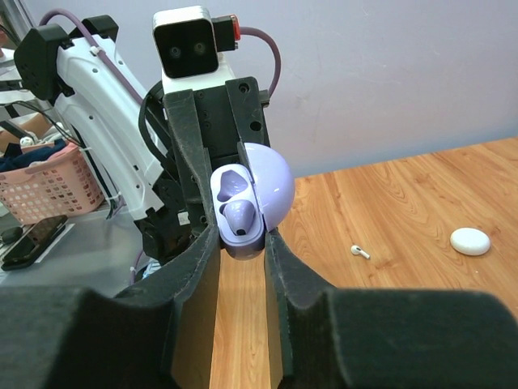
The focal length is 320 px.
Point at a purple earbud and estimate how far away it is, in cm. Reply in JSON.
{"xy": [240, 217], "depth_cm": 13.5}
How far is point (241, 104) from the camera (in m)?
0.214
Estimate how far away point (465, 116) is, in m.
0.717
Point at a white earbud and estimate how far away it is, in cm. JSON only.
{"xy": [361, 252], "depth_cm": 50.0}
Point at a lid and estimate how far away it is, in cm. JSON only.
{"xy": [271, 190], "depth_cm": 13.3}
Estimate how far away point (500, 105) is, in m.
0.704
